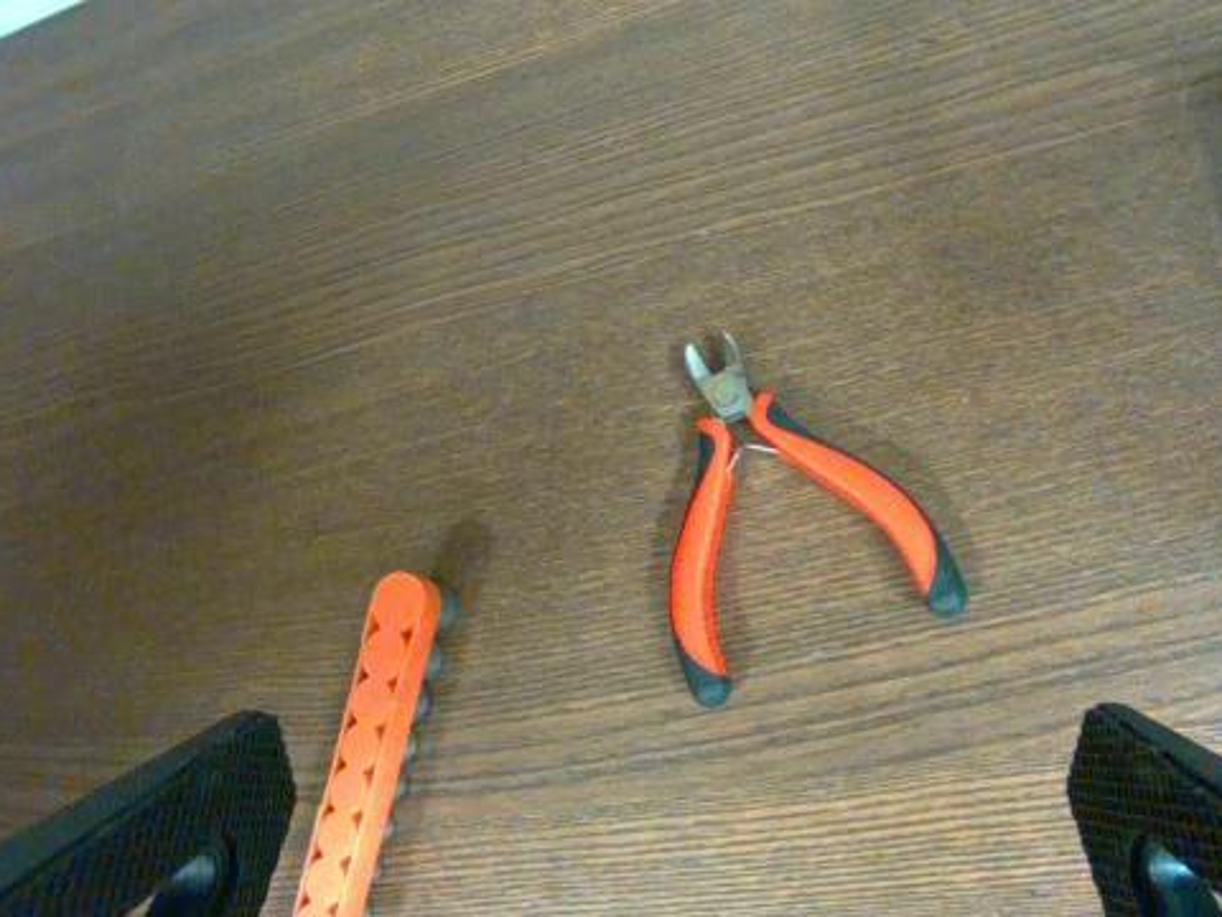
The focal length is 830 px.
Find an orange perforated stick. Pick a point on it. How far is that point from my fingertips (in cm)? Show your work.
Where the fingertips would meet: at (678, 754), depth ≈ 9.5 cm
Orange perforated stick: at (411, 610), depth ≈ 25.1 cm
Ahead = object depth − fingertip depth = 25.1 − 9.5 = 15.6 cm
Right of the fingertips ≈ -8.3 cm
Down from the fingertips ≈ 1.2 cm
Total distance = √(ahead² + right² + down²) = √(15.6² + (-8.3)² + 1.2²) = 17.7 cm
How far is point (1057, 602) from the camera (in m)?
0.217
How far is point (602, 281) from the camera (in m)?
0.288
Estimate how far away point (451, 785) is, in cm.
25.6
